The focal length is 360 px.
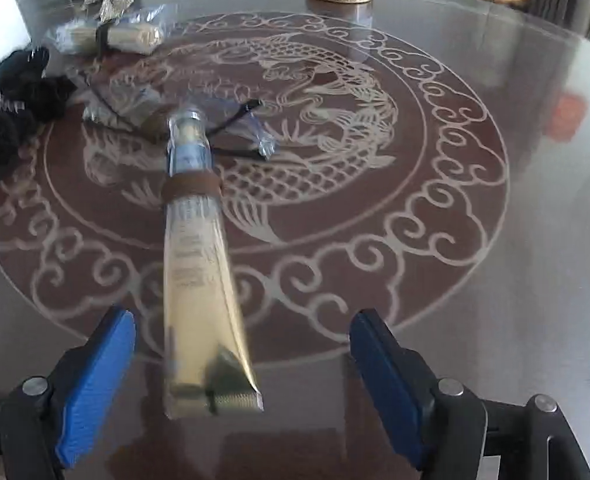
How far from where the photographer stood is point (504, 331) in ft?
0.43

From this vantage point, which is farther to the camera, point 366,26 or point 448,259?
point 366,26

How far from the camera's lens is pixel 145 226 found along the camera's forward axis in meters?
0.16

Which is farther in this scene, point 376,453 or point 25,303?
point 25,303

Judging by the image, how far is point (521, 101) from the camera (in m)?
0.23

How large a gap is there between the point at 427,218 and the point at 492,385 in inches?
3.24

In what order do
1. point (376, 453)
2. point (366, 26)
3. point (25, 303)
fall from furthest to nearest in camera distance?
point (366, 26) → point (25, 303) → point (376, 453)

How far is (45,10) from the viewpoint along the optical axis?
41.3 centimetres

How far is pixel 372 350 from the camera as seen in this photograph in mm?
91

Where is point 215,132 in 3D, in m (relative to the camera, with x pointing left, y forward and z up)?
(0.044, 0.192, 0.060)

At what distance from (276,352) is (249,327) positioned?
0.047 feet

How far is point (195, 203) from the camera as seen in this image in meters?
0.13

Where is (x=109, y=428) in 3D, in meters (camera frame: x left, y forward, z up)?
(0.065, 0.106, -0.071)

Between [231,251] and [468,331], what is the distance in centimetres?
10.6

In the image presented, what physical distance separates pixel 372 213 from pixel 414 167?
1.64 inches

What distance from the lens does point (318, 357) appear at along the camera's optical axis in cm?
12.7

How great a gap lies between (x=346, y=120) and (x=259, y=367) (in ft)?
0.48

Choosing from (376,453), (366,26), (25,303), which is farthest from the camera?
(366,26)

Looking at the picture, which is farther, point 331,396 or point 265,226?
point 265,226

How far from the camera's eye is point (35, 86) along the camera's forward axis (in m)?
0.19

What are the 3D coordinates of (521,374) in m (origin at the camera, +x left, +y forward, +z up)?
(-0.096, 0.121, -0.056)

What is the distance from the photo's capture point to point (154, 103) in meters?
0.21

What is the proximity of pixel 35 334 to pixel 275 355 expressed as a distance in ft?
0.35
